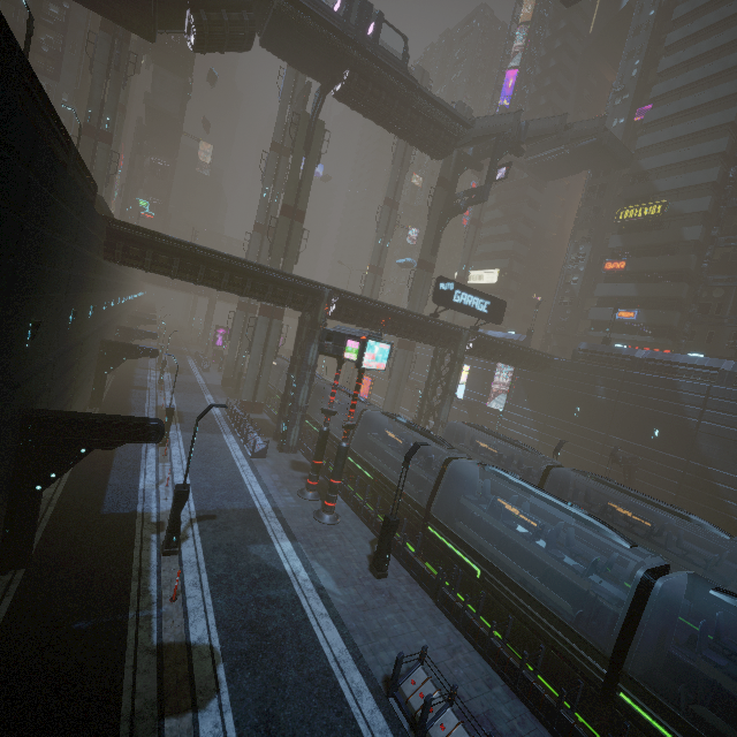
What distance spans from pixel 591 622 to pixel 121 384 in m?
38.0

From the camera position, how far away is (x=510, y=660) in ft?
37.0

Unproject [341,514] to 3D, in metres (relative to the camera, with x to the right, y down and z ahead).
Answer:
(-1.43, 7.67, 19.41)

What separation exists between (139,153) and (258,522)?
8061 centimetres

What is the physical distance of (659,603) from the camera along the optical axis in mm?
10188

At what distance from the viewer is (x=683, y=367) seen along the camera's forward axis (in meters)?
30.0

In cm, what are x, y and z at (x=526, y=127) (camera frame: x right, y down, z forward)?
(1525, -2324, 3550)

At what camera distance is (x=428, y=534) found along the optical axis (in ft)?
55.8

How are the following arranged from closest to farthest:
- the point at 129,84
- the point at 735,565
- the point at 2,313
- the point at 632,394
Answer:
the point at 2,313
the point at 735,565
the point at 632,394
the point at 129,84

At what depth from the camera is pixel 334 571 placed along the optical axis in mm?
14609

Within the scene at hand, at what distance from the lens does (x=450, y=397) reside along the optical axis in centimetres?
3325

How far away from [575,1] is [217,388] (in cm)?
5598

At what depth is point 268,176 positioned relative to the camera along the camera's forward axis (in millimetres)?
41156

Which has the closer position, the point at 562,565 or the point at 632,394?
the point at 562,565

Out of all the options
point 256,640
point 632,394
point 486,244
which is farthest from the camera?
point 486,244

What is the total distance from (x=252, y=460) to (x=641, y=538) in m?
21.0

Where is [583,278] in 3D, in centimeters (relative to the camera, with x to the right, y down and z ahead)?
(2874, -1210, 4931)

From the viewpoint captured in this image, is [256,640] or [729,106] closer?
[256,640]

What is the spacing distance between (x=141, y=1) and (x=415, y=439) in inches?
1443

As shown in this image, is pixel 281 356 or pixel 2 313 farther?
pixel 281 356

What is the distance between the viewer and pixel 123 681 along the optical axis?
8.77m

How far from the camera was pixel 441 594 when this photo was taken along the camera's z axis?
13.9 meters

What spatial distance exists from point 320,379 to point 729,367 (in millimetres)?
31924
